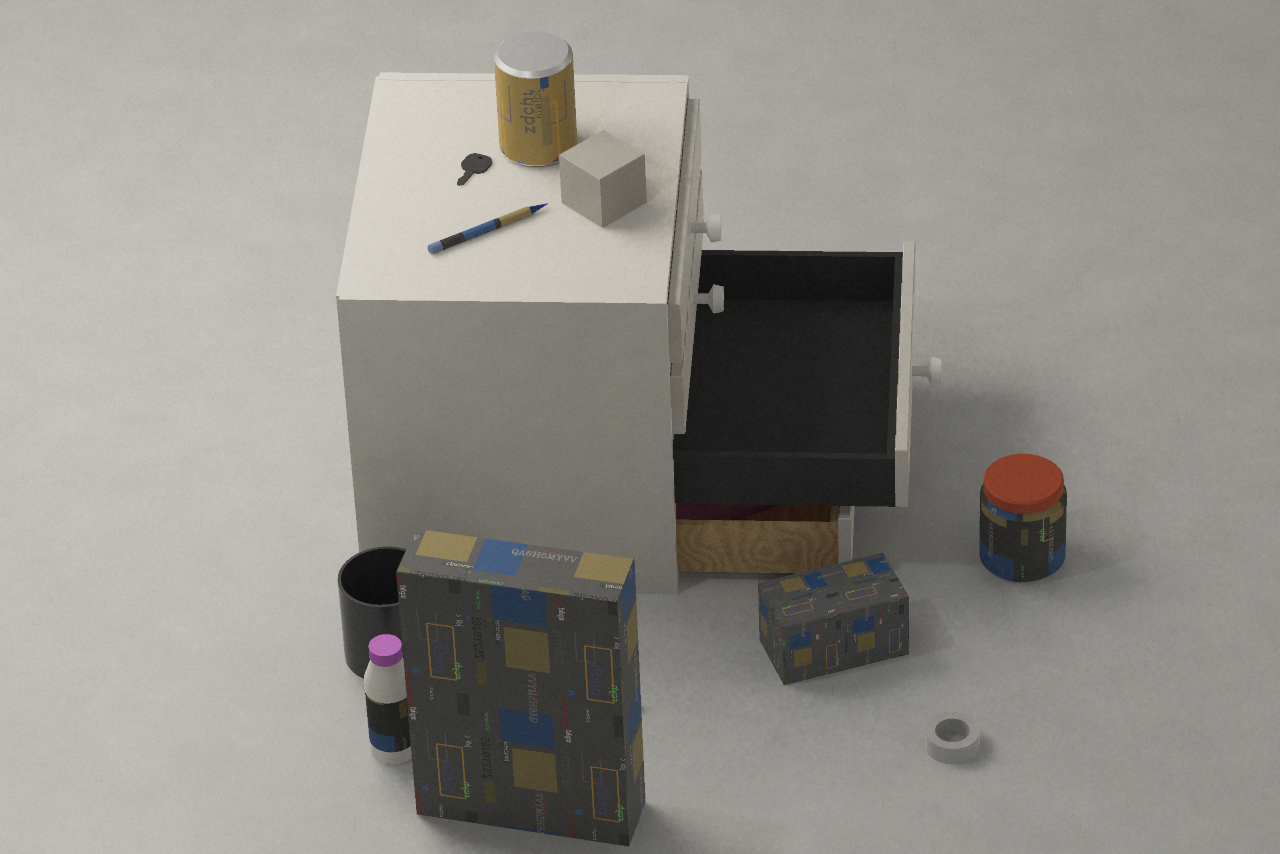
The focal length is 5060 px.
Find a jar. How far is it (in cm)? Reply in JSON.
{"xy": [1023, 518], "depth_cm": 477.3}
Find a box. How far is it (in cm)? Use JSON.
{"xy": [833, 618], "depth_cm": 469.3}
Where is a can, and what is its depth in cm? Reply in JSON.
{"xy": [535, 98], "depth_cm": 472.9}
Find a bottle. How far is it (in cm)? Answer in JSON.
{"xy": [387, 701], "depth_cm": 461.1}
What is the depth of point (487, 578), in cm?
441.1
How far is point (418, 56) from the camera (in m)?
5.547
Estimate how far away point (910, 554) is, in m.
4.866
